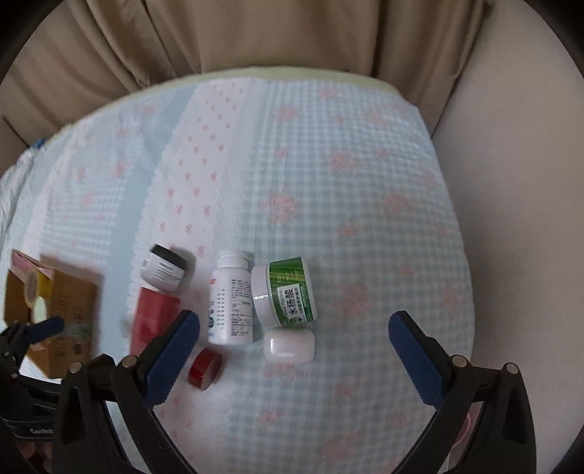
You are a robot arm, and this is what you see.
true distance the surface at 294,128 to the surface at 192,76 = 14.7 in.
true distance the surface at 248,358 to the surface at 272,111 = 15.2 in.
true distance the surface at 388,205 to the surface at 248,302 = 8.5 in.
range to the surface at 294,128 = 12.9 in.
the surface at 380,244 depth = 10.3 in.
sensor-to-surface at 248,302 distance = 8.8 in.
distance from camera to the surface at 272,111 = 13.6 in.
